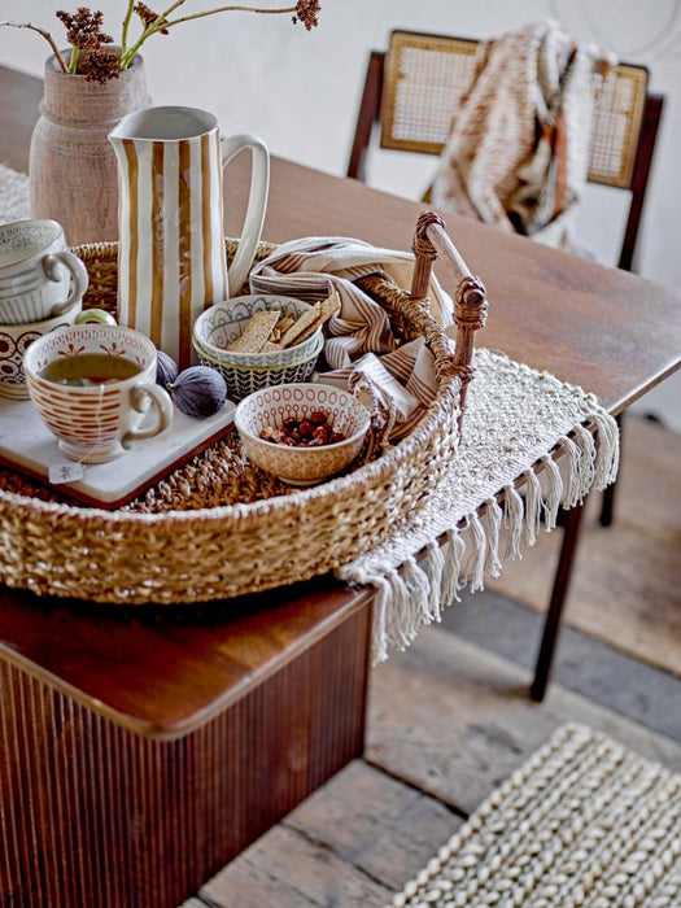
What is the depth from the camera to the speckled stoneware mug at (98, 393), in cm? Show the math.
Edges: (28, 395), (169, 396)
Actual size across the view ≈ 9.3 cm
Apparent size = √((169 - 28)² + (396 - 395)²) = 141 px
Focal length ≈ 1110 px
Depth = focal length × actual size / apparent size = 1110 × 9.3 / 141 = 73.2 cm
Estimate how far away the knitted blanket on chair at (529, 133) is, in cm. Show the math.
Edges: (558, 25), (494, 226)
Actual size across the view ≈ 32.7 cm
Apparent size = √((558 - 494)² + (226 - 25)²) = 211 px
Depth = focal length × actual size / apparent size = 1110 × 32.7 / 211 = 172.0 cm
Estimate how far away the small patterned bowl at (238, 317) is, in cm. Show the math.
Edges: (192, 335), (322, 335)
Actual size across the view ≈ 10.2 cm
Apparent size = 322 - 192 = 130 px
Depth = focal length × actual size / apparent size = 1110 × 10.2 / 130 = 87.1 cm
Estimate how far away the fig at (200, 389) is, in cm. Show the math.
Edges: (175, 406), (223, 379)
Actual size across the view ≈ 4.1 cm
Apparent size = √((223 - 175)² + (406 - 379)²) = 55 px
Depth = focal length × actual size / apparent size = 1110 × 4.1 / 55 = 82.7 cm
